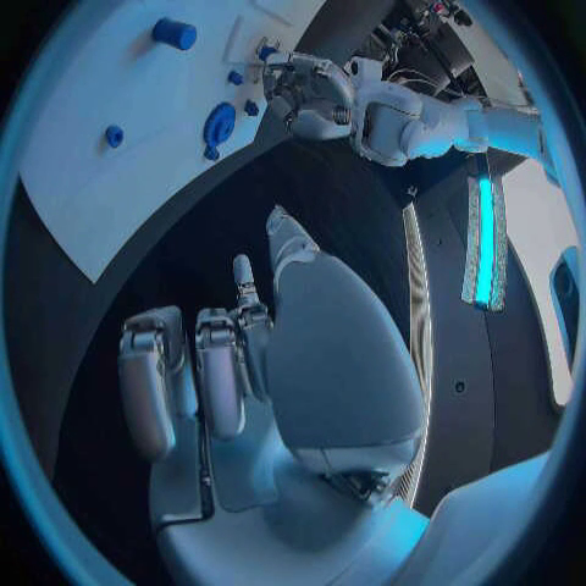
* **the surface at (169,159) depth estimate:** 15 cm
* **the surface at (177,158) depth estimate:** 17 cm
* **the surface at (379,203) depth estimate:** 164 cm
* **the surface at (187,180) depth estimate:** 22 cm
* **the surface at (327,150) depth estimate:** 137 cm
* **the surface at (386,253) depth estimate:** 140 cm
